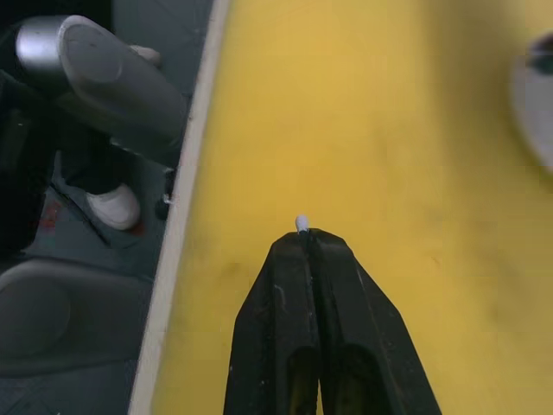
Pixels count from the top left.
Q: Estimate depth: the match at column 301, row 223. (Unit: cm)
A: 10.5 centimeters
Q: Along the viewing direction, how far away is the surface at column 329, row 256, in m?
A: 0.073 meters
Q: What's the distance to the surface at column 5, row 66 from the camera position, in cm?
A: 29.9 centimeters
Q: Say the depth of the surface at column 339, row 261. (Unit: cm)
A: 7.1 centimeters
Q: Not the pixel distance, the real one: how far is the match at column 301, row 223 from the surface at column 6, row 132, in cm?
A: 29.5 centimeters
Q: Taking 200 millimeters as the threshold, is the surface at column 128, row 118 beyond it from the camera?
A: Yes
